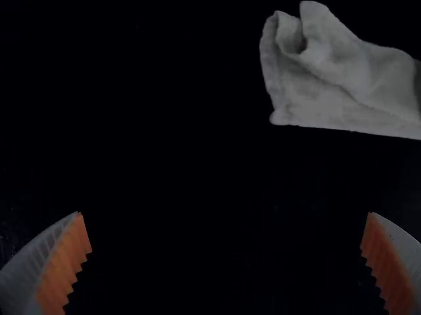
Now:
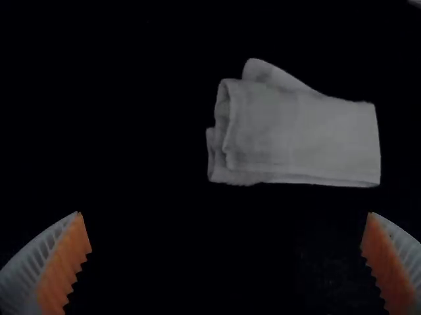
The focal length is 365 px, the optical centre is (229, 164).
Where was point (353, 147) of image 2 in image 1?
[397, 93]
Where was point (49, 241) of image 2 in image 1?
on the gripper
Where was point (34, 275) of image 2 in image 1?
on the gripper
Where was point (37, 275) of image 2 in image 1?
on the gripper
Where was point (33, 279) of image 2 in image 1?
on the gripper
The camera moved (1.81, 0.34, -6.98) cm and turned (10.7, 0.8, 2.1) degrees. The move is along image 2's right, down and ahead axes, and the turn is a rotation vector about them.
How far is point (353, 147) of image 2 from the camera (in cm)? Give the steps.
Same point in image 1: (397, 93)
Lens distortion: too large to triangulate
Estimated depth ≈ 40.7 cm
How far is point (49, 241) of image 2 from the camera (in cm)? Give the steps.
Same point in image 1: it moves with the camera, so can't triangulate
Estimated depth ≈ 10.3 cm
